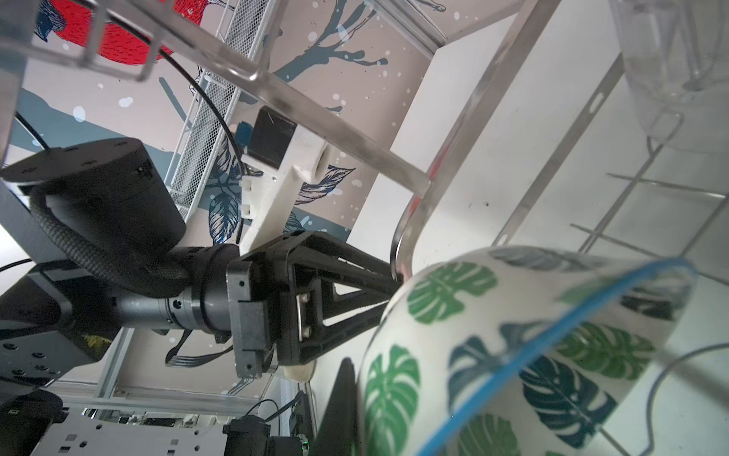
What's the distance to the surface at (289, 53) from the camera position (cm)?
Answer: 52 cm
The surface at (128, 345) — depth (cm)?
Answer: 58 cm
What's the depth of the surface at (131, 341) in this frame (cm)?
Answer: 60 cm
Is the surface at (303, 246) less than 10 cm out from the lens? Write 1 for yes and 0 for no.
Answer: 0
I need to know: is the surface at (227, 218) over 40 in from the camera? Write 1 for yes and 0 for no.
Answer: 0
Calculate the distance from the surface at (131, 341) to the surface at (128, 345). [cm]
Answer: 2 cm
